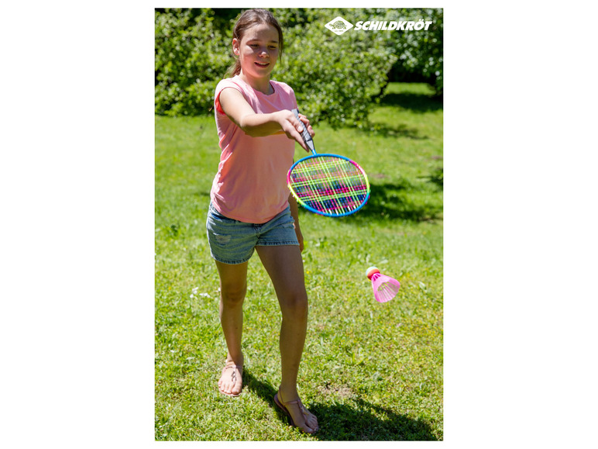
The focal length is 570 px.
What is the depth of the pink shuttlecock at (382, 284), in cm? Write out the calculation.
Endpoints: (365, 271), (398, 292)
Physical span ≈ 21.6 cm
Apparent span = √((398 - 365)² + (292 - 271)²) = 39 px
Distance = focal length · physical span / apparent span = 570 · 21.6 / 39 = 315.7 cm
